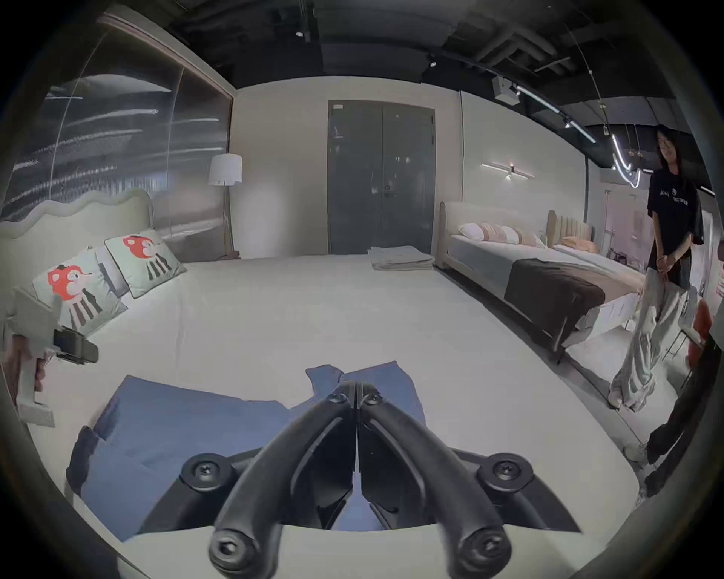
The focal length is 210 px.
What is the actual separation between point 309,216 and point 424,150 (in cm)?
178.7

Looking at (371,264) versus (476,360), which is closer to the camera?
(476,360)

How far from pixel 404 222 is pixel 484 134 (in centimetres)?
194.7

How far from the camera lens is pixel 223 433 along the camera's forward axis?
22.3cm

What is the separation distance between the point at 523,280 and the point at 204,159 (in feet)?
10.917

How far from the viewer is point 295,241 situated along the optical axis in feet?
8.898

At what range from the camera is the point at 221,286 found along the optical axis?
78.0 cm

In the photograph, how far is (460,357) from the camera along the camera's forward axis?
41.5cm

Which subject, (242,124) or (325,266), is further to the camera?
(242,124)

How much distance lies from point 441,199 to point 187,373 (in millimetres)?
3121

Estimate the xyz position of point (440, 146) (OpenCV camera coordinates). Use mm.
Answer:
(1076, -1979, 2393)

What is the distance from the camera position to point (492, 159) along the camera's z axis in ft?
8.022

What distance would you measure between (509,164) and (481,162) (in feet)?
1.910

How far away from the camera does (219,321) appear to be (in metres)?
0.523

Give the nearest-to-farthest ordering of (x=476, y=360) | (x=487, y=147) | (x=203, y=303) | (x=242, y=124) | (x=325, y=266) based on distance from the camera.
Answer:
(x=476, y=360) → (x=203, y=303) → (x=325, y=266) → (x=242, y=124) → (x=487, y=147)

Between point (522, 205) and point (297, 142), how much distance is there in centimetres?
355.3

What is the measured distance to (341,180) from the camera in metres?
2.498

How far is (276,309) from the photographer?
60.7cm

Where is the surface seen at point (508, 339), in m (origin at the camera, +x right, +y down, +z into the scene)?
(0.379, 0.127, 0.462)

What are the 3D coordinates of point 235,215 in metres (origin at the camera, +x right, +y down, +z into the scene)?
(-1.712, -1.026, 2.469)

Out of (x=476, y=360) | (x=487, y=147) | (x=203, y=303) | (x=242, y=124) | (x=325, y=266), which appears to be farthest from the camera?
(x=487, y=147)

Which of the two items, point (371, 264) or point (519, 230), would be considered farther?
point (519, 230)

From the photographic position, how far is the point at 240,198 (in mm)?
2399
